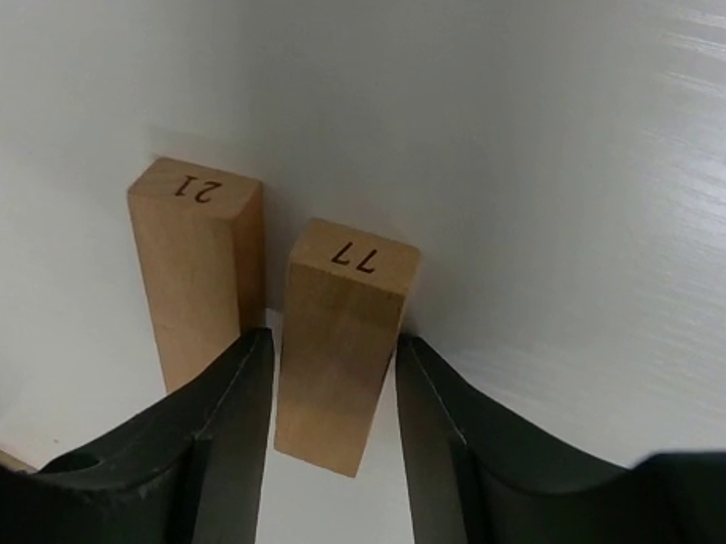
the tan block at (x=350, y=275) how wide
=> roughly 2.3 centimetres
